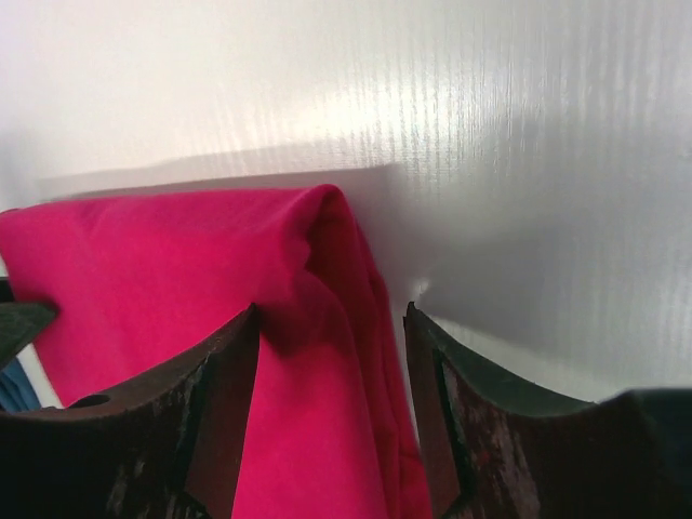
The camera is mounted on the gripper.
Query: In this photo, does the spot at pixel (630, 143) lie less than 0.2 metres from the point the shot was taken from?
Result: Yes.
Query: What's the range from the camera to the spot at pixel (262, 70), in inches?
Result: 5.9 inches.
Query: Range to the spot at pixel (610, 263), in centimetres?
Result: 11.7 centimetres.
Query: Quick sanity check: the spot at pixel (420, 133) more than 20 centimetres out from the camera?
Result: No.
